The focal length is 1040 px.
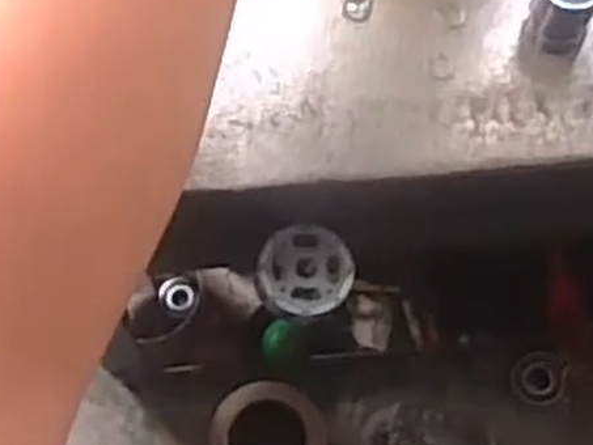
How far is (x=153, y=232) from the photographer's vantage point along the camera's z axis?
288mm

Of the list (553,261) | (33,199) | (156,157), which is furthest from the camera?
(553,261)

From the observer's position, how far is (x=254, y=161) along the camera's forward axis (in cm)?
53.3

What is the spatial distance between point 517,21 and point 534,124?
0.203 feet

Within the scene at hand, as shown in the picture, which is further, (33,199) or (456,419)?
(456,419)

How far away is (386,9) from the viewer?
56.2 cm

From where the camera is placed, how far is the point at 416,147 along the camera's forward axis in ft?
1.747

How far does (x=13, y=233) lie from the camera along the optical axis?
0.234 m

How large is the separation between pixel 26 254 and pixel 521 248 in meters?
0.708

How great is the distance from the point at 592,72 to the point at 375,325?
426mm

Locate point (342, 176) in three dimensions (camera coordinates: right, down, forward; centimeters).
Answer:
(2.3, -2.4, 53.1)

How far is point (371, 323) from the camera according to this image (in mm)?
928

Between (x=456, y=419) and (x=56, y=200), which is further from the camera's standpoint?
(x=456, y=419)

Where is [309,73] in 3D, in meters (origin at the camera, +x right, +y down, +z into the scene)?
(0.006, -0.079, 0.552)

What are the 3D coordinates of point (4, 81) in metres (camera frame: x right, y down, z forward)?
(-0.067, -0.032, 0.235)

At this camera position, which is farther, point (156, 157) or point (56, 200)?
point (156, 157)

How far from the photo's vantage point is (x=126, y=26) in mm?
257

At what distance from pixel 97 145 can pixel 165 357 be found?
0.668m

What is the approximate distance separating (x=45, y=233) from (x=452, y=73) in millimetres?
349

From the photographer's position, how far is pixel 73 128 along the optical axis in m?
0.245

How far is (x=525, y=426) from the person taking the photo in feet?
2.961

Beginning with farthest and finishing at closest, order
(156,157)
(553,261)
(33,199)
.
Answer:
(553,261) → (156,157) → (33,199)

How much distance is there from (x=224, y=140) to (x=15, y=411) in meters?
0.309
